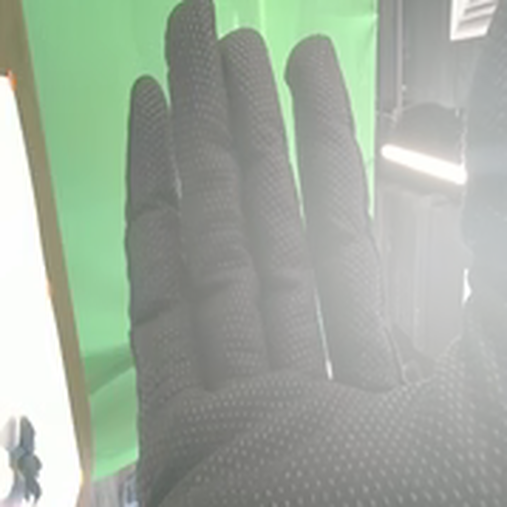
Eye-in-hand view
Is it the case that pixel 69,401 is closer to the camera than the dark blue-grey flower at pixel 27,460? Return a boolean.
False
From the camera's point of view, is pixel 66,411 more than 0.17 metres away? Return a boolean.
True
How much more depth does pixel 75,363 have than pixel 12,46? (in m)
0.095
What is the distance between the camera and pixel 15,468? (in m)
0.300
